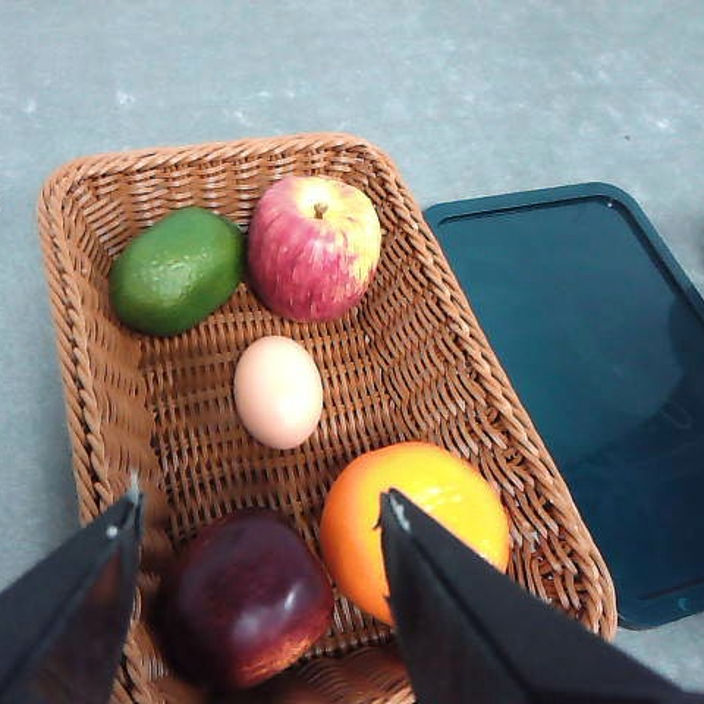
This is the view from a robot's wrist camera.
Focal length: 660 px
### width check, the pale egg vs 2 cm: is it wider
yes

### width check, the red-yellow apple seen at column 316, row 235 vs 10 cm: is it wider
no

### width check, the green avocado vs 8.5 cm: is it wider
no

### Which is closest to the camera between the orange and the pale egg?
orange

### If you measured the green avocado with a tape, what would you get along its longest side (cm)?
7.8

